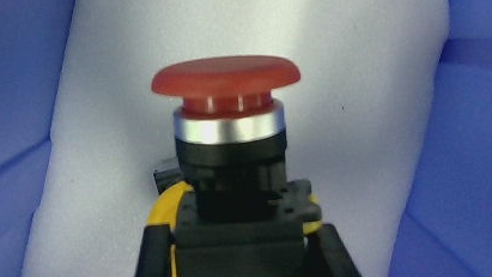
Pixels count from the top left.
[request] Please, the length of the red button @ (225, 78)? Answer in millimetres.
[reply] 38 millimetres
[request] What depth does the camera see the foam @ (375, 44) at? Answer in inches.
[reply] 10 inches
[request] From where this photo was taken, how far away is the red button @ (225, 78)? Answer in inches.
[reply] 6 inches
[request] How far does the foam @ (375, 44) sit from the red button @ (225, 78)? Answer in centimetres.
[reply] 12 centimetres
